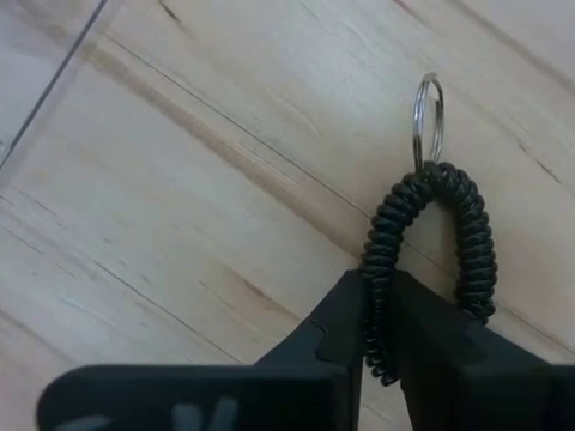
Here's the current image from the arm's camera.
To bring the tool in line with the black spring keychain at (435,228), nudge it right.
